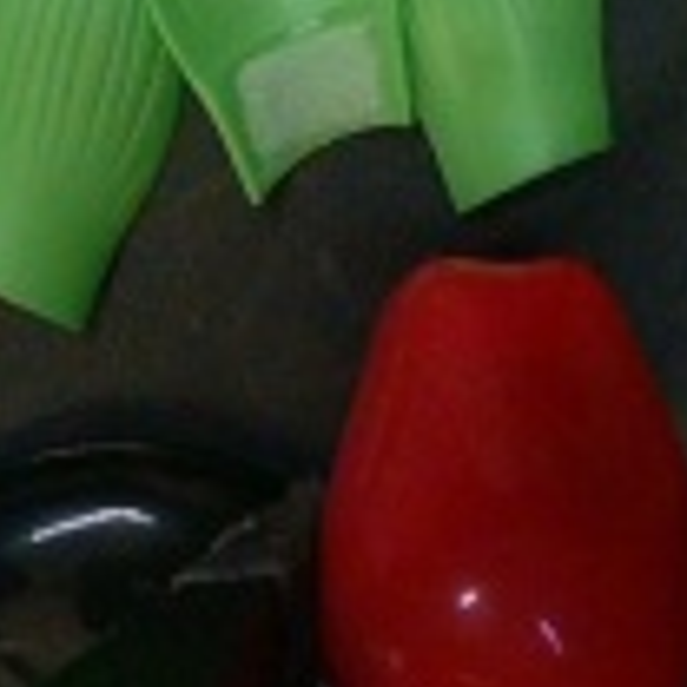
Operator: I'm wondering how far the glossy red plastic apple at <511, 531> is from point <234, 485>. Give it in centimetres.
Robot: Approx. 5.7 centimetres
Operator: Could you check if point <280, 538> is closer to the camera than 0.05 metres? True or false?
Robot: False
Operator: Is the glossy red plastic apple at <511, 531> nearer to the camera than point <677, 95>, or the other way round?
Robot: The glossy red plastic apple at <511, 531>
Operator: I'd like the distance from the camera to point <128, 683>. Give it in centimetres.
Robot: Approx. 9.4 centimetres
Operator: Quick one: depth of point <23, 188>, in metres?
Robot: Approx. 0.140 metres
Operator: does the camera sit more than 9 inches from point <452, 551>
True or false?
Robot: False
